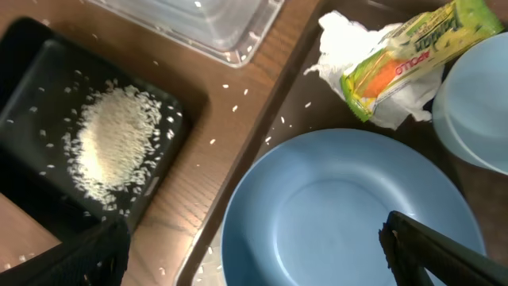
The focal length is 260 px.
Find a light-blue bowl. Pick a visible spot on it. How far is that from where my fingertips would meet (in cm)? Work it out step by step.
Where the fingertips would meet: pixel (251, 236), depth ≈ 9.5 cm
Light-blue bowl: pixel (320, 191), depth ≈ 25.8 cm
Ahead = object depth − fingertip depth = 25.8 − 9.5 = 16.3 cm
Right of the fingertips ≈ 6.9 cm
Down from the fingertips ≈ 1.5 cm
Straight-line distance = √(ahead² + right² + down²) = √(16.3² + 6.9² + 1.5²) = 17.8 cm
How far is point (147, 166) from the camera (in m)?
0.295
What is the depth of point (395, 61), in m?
0.238
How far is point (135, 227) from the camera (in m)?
0.286
